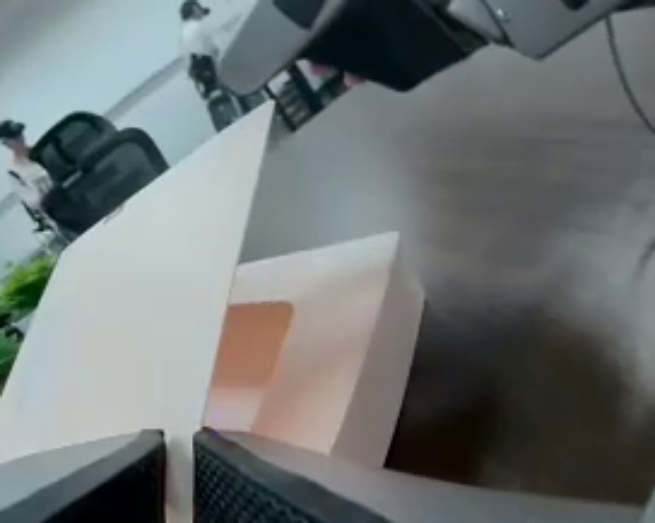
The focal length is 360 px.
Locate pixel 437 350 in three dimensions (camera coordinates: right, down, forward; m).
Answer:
(0.069, 0.054, 0.239)

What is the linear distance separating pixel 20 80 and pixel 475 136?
4.426 metres

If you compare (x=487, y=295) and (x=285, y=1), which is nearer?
(x=285, y=1)

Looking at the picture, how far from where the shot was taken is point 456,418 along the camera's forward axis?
0.200 meters

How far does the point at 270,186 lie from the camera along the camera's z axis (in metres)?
0.624

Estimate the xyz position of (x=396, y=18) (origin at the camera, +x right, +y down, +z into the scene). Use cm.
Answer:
(3.7, -10.4, 15.1)

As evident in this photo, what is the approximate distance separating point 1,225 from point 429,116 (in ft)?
14.962

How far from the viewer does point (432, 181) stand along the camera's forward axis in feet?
1.274

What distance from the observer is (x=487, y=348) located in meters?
0.224

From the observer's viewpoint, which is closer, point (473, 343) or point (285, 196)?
point (473, 343)

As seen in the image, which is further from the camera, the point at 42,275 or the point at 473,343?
the point at 42,275

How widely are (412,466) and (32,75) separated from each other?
14.917 ft

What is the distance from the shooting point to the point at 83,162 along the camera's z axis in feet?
2.849

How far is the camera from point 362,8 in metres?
0.145

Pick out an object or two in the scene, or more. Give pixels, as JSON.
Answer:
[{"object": "peach-coloured back panel", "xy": [311, 357]}]

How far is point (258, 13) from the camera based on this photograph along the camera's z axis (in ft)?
0.418

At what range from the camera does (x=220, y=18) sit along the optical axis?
12.498 feet

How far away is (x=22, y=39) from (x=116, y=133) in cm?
365.2
